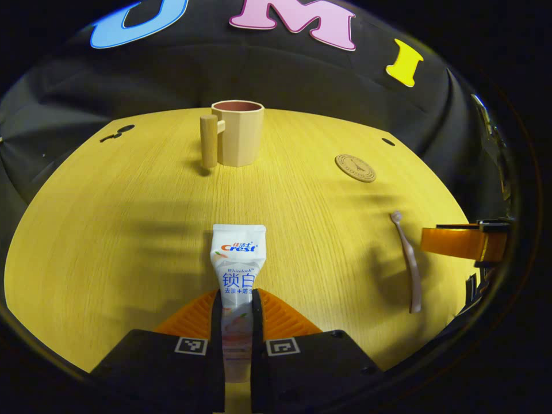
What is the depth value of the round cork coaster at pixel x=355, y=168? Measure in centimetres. Around 34.9 cm.
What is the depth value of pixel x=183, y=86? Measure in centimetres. Around 36.6 cm.
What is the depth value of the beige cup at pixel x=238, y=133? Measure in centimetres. Around 22.6 cm.
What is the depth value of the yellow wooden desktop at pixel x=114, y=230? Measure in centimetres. Around 15.5 cm.
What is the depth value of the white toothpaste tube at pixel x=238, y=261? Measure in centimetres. Around 13.6 cm.
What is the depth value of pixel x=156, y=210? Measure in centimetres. Around 19.0 cm.
